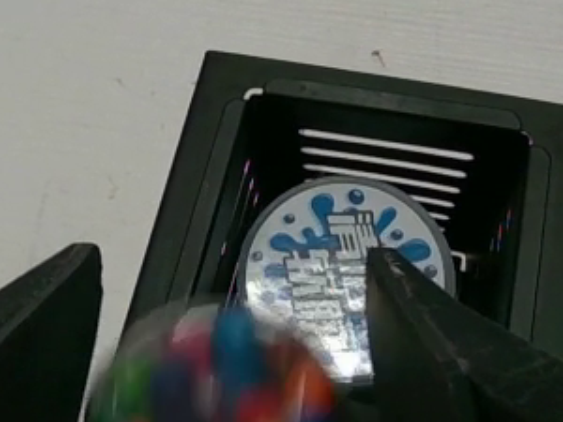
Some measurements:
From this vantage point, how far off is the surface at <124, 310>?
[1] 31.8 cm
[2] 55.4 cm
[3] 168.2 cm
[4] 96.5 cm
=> 1
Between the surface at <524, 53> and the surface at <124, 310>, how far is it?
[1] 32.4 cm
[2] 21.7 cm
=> 2
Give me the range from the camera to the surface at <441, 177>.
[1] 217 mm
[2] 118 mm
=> 1
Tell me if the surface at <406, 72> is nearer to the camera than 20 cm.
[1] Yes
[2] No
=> 2
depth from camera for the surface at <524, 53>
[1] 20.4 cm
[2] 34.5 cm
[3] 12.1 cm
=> 2
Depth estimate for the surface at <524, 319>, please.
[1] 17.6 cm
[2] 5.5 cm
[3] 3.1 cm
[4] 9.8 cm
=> 1
